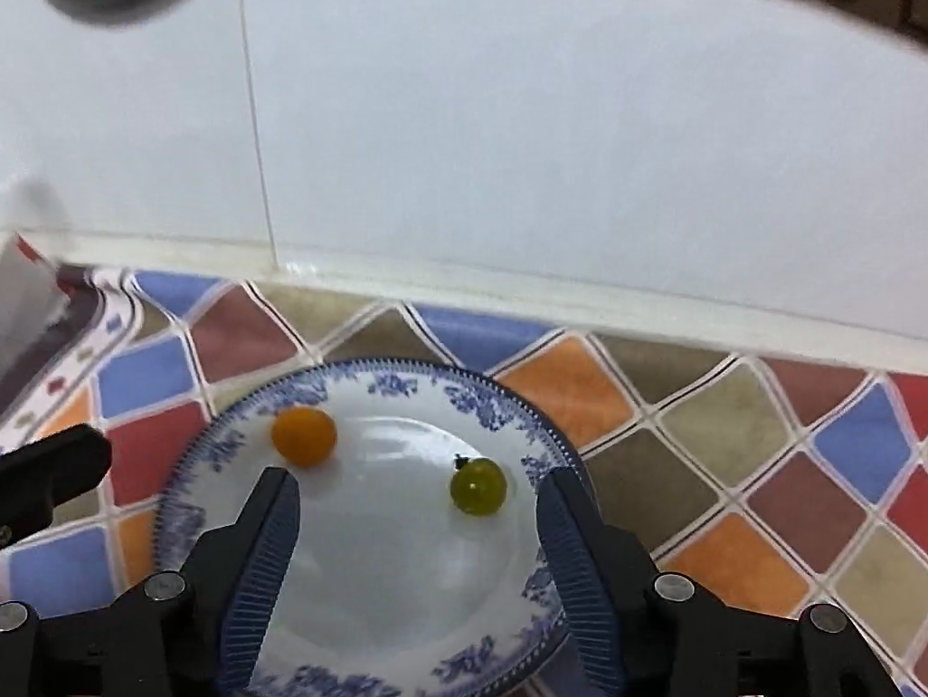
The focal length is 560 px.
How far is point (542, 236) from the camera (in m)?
0.323
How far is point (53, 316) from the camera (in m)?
0.401
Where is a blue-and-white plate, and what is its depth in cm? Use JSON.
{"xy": [411, 657], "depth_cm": 20.7}
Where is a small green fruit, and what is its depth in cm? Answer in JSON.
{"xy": [480, 487], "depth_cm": 26.2}
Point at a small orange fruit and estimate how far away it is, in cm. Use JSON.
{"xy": [304, 435], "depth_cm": 29.0}
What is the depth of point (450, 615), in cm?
22.6
